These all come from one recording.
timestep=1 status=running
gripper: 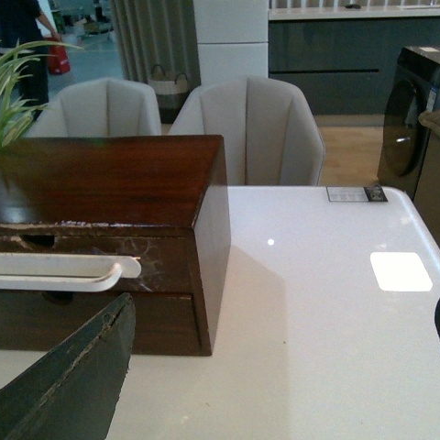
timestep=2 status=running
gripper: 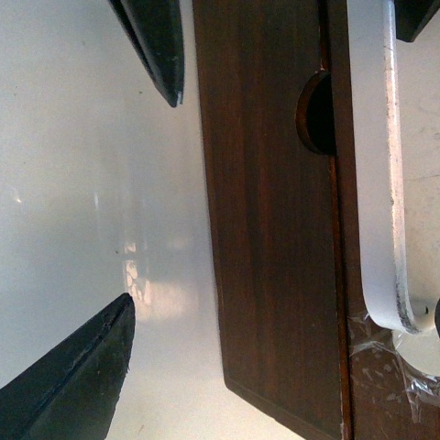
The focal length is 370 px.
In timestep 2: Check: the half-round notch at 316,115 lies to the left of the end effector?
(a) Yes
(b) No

(b)

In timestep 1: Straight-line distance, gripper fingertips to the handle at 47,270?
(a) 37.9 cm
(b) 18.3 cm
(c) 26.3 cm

(a)

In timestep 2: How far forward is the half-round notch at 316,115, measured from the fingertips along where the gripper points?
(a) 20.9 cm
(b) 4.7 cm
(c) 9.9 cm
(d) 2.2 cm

(c)

